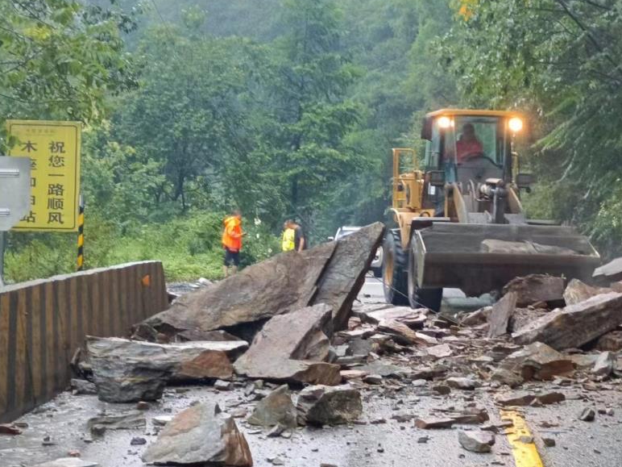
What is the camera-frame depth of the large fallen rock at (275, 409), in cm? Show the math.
Opposite edges: (247, 418), (297, 418)
Physical span parallel to the image plane ≈ 34.9 cm
Span in pixels = 297 - 247 = 50 px
Focal length ≈ 1160 px
Depth = focal length × physical span / span in pixels = 1160 × 34.9 / 50 = 809.7 cm
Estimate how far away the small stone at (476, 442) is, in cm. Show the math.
Opposite edges: (458, 440), (495, 441)
Physical span parallel to the image plane ≈ 23.8 cm
Span in pixels = √((495 - 458)² + (441 - 440)²) = 37 px
Depth = focal length × physical span / span in pixels = 1160 × 23.8 / 37 = 746.2 cm
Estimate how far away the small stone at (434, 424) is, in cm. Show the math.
Opposite edges: (414, 423), (453, 424)
Physical span parallel to the image plane ≈ 27.6 cm
Span in pixels = √((453 - 414)² + (424 - 423)²) = 39 px
Depth = focal length × physical span / span in pixels = 1160 × 27.6 / 39 = 820.9 cm
